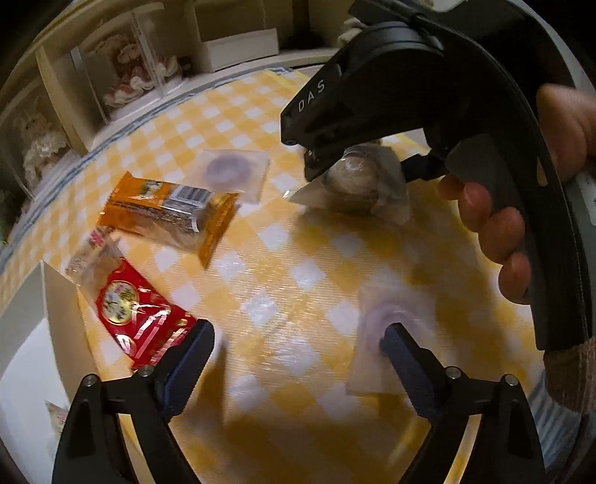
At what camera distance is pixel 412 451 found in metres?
0.100

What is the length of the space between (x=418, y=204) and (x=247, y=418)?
204 millimetres

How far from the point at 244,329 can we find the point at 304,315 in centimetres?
3.8

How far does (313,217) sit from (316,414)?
0.134m

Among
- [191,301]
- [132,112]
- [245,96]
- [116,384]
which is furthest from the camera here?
[132,112]

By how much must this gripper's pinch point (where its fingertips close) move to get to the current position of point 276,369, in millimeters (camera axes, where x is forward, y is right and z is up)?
(-2, -12, -27)

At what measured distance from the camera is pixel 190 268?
0.513ft

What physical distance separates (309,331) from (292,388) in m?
0.036

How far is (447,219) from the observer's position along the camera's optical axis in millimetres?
174

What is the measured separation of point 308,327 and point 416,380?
75mm

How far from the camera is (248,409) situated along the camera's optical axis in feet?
0.385

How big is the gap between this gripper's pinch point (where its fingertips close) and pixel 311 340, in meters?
0.015

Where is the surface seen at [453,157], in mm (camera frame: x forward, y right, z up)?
(69, 59, 40)

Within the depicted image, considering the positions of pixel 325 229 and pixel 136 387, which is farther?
pixel 325 229

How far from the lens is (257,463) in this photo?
101mm

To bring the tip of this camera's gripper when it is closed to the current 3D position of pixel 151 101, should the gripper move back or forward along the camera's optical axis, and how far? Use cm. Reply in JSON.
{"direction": "forward", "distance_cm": 23.1}

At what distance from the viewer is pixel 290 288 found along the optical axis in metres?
0.150

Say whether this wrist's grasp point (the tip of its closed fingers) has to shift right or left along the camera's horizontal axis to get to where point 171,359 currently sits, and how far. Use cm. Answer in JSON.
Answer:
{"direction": "left", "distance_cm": 4.9}

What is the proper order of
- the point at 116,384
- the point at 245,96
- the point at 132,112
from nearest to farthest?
the point at 116,384 → the point at 245,96 → the point at 132,112

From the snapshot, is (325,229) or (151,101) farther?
(151,101)

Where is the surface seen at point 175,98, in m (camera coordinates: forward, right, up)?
(0.351, -0.253, 0.340)

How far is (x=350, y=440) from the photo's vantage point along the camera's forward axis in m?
0.108

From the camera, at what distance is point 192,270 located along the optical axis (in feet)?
0.512

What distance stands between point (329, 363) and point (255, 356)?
0.044 metres

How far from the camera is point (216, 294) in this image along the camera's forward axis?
14.9cm

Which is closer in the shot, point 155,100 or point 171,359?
point 171,359

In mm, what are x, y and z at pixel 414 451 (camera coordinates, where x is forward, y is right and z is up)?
(100, 73, -119)
